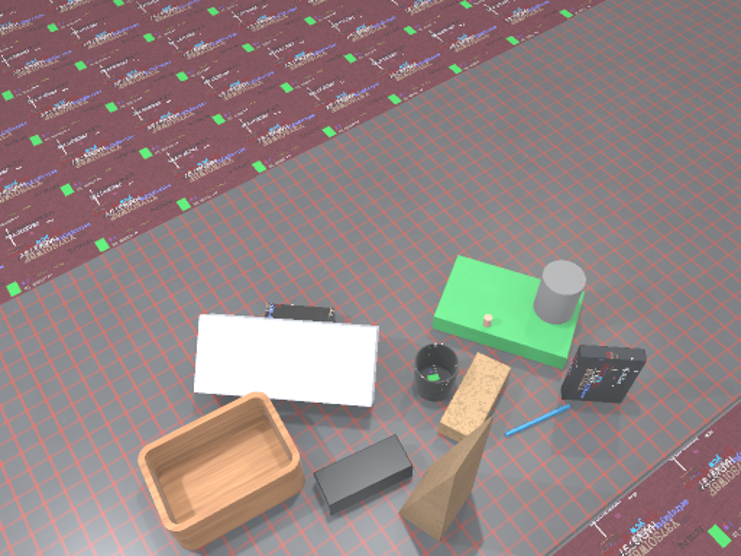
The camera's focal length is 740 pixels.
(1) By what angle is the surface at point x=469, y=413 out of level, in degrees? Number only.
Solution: 0
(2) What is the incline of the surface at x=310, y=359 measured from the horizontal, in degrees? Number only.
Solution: 34
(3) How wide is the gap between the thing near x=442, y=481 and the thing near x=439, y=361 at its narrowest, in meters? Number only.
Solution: 0.065
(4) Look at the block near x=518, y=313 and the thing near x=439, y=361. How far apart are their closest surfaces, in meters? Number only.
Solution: 0.041
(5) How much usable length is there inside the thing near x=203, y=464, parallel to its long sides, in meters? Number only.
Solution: 0.114
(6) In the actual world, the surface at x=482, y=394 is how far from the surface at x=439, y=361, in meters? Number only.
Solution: 0.059
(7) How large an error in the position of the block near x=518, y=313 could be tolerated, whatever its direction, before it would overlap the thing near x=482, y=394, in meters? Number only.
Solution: 0.024
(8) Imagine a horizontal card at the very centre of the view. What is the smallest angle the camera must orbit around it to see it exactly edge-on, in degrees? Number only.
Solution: 55
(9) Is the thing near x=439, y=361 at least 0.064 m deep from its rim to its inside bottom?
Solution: Nope
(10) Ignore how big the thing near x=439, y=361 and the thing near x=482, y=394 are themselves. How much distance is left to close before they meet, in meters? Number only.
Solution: 0.005
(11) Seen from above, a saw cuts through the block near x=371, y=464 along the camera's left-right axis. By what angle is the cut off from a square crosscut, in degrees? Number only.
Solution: 65
